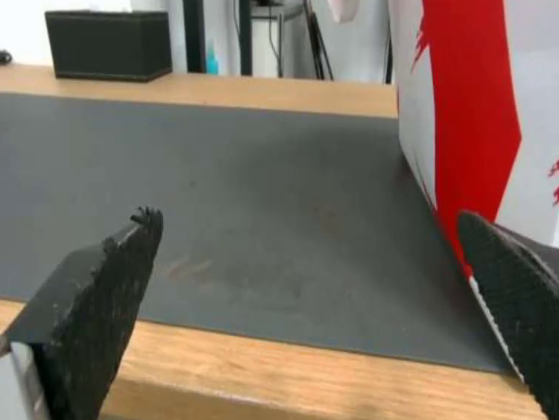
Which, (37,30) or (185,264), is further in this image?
(37,30)

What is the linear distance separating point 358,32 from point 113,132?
2649 millimetres

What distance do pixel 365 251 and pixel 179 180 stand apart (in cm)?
19.3

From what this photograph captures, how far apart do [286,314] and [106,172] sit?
0.248m

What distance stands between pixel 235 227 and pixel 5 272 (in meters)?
0.162

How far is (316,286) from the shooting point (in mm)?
245

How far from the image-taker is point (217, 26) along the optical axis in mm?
1400

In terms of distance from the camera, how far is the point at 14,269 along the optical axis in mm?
253

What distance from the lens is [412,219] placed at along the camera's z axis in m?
0.314

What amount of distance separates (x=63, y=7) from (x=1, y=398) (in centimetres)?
96.2

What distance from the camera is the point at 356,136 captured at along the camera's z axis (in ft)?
1.560

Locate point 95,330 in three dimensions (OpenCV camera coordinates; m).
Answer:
(-0.045, 0.022, 0.088)

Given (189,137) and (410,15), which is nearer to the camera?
(410,15)

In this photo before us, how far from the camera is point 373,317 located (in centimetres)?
22.5

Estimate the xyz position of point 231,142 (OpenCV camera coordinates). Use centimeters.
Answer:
(-5.9, -6.3, 45.3)

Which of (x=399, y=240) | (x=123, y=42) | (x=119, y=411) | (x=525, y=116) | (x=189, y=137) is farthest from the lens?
(x=123, y=42)

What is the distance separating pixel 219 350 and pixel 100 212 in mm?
171

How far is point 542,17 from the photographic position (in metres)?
0.146

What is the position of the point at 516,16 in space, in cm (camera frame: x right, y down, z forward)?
(10.2, -6.2, 15.5)

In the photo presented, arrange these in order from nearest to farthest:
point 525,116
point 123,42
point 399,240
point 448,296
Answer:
point 525,116, point 448,296, point 399,240, point 123,42

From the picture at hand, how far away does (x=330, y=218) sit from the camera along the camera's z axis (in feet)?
1.030

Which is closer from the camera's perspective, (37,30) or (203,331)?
(203,331)

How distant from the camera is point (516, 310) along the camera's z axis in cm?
9.7
